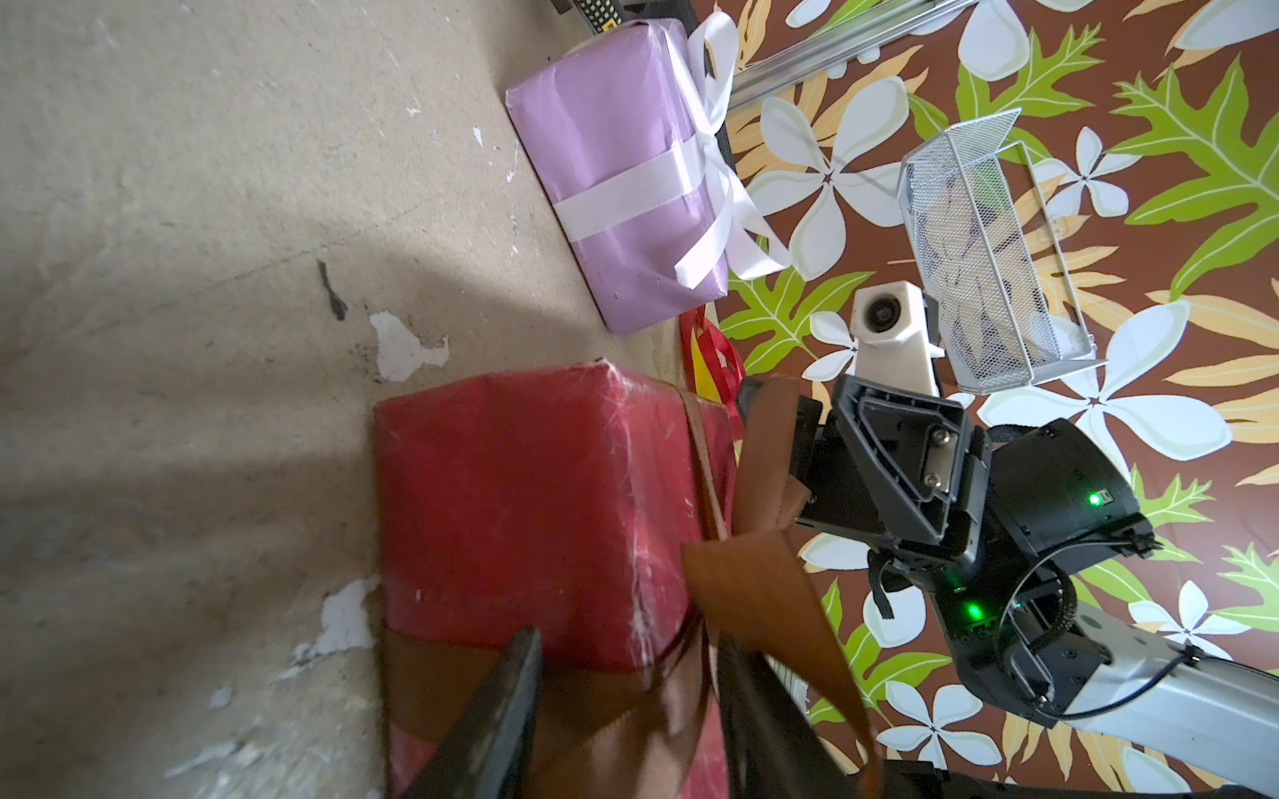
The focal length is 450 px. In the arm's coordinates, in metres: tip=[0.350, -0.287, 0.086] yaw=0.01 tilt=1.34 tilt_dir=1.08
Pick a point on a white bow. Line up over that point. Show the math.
White bow: at (690, 164)
Spot straight below the gripper: (636, 648)
Error right in the image ≈ 0.037 m
Error up in the image ≈ 0.208 m
Image right, in the arm's axes = (cos(yaw), sin(yaw)) = (cos(0.01), sin(0.01)) = (1.000, 0.010)
Image up, in the arm's axes = (-sin(yaw), cos(yaw)) = (-0.010, 1.000)
Move = error right * image right + error up * image up = 0.037 * (1.000, 0.010) + 0.208 * (-0.010, 1.000) = (0.035, 0.208) m
New position = tip + move = (0.350, -0.287) + (0.035, 0.208) = (0.385, -0.079) m
Distance to move = sqrt(0.035^2 + 0.208^2) = 0.211 m
Lined up before moving (within 0.02 m)? 0.211 >= 0.02, so no
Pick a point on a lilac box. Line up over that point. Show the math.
Lilac box: at (597, 112)
Spot straight below the gripper: (636, 648)
Error right in the image ≈ -0.001 m
Error up in the image ≈ 0.216 m
Image right, in the arm's axes = (cos(yaw), sin(yaw)) = (cos(0.01), sin(0.01)) = (1.000, 0.010)
Image up, in the arm's axes = (-sin(yaw), cos(yaw)) = (-0.010, 1.000)
Move = error right * image right + error up * image up = -0.001 * (1.000, 0.010) + 0.216 * (-0.010, 1.000) = (-0.003, 0.216) m
New position = tip + move = (0.350, -0.287) + (-0.003, 0.216) = (0.347, -0.071) m
Distance to move = sqrt((-0.003)^2 + 0.216^2) = 0.216 m
Lined up before moving (within 0.02 m)? 0.216 >= 0.02, so no
